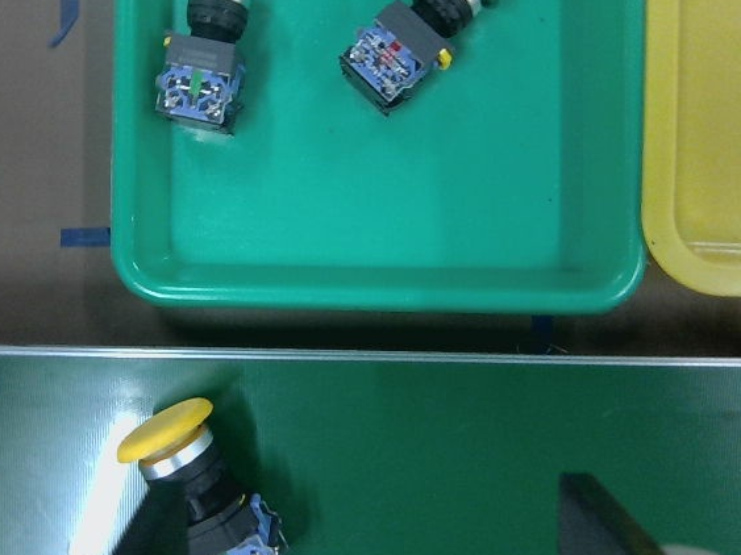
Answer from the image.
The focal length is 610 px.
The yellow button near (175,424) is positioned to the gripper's left.
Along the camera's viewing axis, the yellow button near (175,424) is 235 millimeters out.
